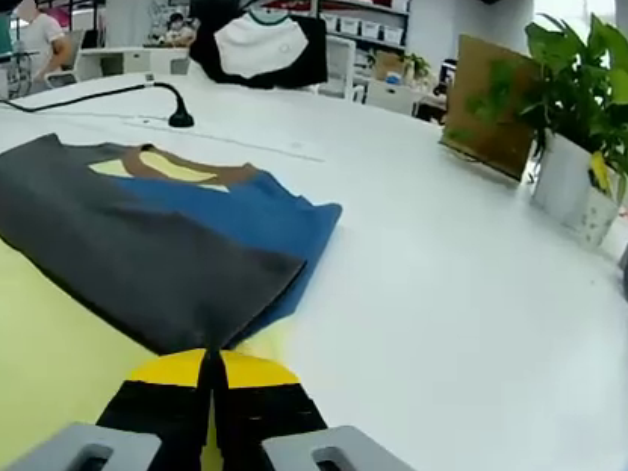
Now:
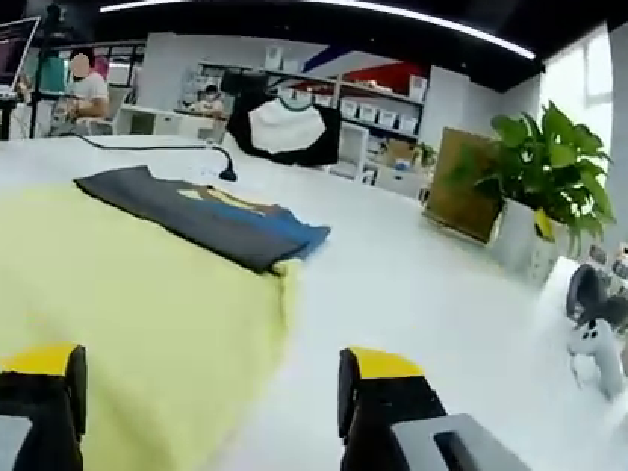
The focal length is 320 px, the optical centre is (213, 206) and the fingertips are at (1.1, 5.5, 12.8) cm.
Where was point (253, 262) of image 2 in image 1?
[185, 344]
